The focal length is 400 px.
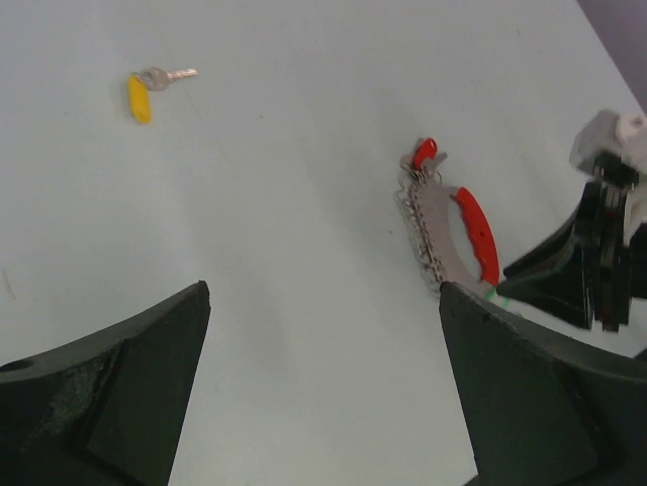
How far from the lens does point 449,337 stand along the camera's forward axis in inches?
5.50

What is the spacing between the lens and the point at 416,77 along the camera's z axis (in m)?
0.494

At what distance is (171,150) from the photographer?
0.368m

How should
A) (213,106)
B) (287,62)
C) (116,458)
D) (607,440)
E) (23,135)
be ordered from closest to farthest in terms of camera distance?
1. (607,440)
2. (116,458)
3. (23,135)
4. (213,106)
5. (287,62)

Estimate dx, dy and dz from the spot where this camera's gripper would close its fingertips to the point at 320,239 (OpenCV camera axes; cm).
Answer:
(-0.4, -2.4, 24.1)

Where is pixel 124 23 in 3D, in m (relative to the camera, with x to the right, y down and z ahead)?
(-0.201, -0.221, 0.389)

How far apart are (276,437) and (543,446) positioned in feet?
0.940

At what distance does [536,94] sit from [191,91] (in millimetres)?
470

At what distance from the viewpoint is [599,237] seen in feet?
0.891

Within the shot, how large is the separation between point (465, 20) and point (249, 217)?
438mm

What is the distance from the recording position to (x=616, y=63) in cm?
70.4

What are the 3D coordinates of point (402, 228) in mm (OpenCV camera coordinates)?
(81, -19, 425)

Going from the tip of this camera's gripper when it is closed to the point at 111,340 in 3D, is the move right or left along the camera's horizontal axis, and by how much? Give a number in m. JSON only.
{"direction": "left", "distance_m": 0.048}

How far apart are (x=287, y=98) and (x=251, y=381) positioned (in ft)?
0.949

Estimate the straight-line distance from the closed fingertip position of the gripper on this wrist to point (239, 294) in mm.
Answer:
217

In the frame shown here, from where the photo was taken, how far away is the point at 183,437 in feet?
1.001

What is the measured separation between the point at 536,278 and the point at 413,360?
136mm

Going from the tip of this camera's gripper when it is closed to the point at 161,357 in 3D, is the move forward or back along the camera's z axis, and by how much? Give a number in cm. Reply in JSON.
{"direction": "back", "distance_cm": 4.2}

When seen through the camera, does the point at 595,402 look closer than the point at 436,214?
Yes

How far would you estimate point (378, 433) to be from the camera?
35.4 cm

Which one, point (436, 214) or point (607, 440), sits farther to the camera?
point (436, 214)

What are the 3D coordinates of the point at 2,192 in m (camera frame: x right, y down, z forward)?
(-0.260, -0.043, 0.313)

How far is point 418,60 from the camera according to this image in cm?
50.4

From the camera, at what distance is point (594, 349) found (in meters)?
0.088

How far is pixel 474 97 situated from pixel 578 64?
0.793 ft

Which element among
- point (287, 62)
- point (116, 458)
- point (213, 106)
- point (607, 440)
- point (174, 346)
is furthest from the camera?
point (287, 62)

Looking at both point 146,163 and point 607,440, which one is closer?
point 607,440
